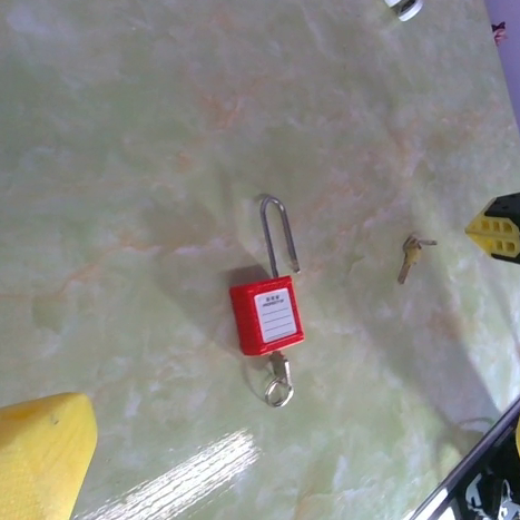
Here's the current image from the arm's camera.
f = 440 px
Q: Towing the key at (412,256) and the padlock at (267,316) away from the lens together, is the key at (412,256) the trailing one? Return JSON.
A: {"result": "no"}
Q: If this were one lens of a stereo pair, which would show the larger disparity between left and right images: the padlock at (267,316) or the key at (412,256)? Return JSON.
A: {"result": "the padlock"}
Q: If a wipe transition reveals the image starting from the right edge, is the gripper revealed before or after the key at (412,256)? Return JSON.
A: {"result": "after"}
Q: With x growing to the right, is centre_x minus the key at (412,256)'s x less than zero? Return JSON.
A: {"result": "yes"}
